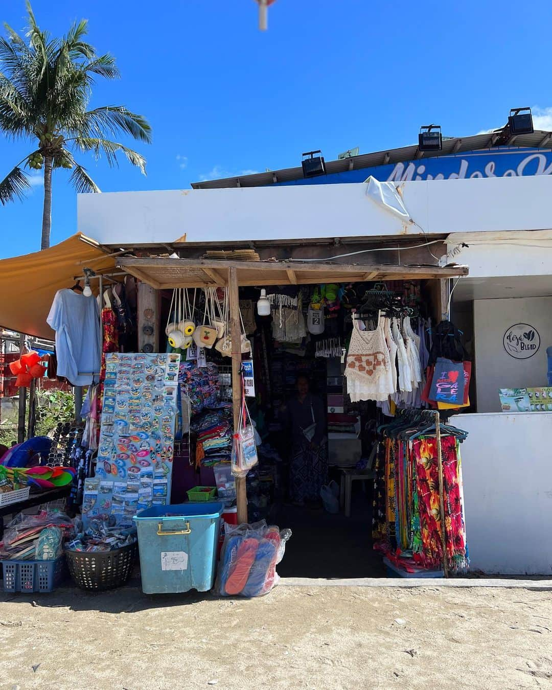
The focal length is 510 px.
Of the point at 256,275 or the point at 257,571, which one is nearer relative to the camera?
the point at 257,571

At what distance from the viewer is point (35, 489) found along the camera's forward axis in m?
5.85

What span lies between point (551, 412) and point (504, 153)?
7.38 m

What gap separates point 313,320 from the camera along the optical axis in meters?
6.62

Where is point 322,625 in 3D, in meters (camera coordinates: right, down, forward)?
(0.35, 2.12, 3.86)

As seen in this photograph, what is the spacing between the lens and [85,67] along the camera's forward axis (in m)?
14.5

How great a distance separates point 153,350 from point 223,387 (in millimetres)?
928

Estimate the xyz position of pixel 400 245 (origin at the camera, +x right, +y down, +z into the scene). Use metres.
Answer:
(1.41, -1.12, 5.76)

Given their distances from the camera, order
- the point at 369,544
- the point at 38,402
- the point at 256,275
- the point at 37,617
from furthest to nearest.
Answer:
the point at 38,402 > the point at 369,544 > the point at 256,275 > the point at 37,617

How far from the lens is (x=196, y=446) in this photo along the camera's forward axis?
581 centimetres

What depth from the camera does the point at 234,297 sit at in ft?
15.7

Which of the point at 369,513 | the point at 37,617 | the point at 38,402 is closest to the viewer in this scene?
the point at 37,617

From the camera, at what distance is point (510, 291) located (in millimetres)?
6844

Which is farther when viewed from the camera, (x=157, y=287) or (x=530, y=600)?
(x=157, y=287)

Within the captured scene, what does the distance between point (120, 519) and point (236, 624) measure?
1.86 metres

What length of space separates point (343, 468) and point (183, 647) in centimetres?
474

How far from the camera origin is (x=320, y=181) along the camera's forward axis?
446 inches

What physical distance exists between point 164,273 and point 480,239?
3420 mm

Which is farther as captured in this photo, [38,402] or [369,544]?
[38,402]

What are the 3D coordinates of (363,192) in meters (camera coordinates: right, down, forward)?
(0.96, -1.67, 5.62)

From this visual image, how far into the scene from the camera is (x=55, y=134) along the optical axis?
48.6 feet

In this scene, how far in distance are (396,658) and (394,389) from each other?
2.48 metres

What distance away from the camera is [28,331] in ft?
27.5
